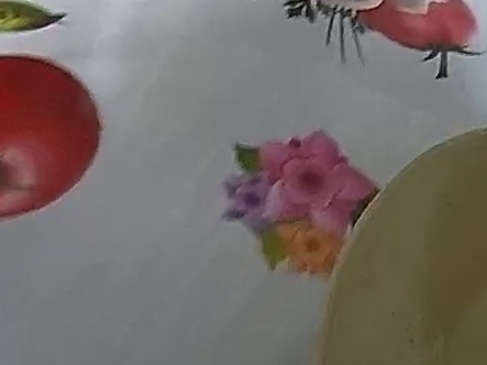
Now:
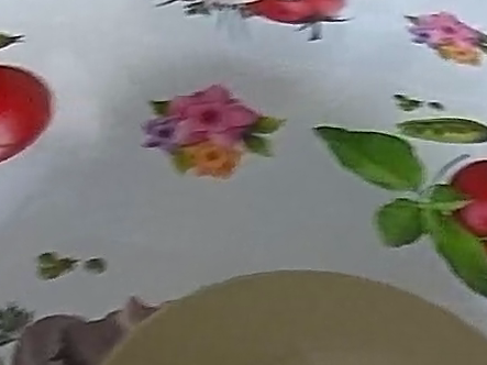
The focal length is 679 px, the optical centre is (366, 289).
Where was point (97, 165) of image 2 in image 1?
[156, 239]
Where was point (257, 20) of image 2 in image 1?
[374, 38]
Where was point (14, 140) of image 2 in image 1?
[43, 181]
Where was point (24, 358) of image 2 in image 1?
out of view
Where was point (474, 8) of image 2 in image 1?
out of view
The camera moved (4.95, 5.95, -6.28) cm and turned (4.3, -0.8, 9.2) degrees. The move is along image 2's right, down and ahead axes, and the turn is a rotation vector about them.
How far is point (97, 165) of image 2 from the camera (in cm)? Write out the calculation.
In image 1: (156, 239)
Lens distortion: too large to triangulate
Depth: about 25.6 cm
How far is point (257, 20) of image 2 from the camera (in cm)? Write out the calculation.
In image 1: (374, 38)
Lens distortion: too large to triangulate
Depth: about 33.8 cm
